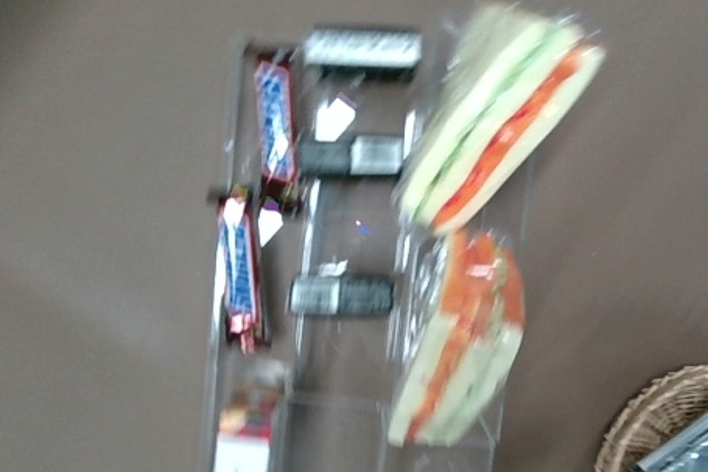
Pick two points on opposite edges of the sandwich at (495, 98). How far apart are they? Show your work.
Physical size ≈ 14.8 cm
Endpoints: (410, 218), (552, 19)
Size in pixels = √((552 - 410)² + (218 - 19)²) = 244 px
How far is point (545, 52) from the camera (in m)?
0.311
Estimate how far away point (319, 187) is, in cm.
54.1
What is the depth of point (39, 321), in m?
0.550
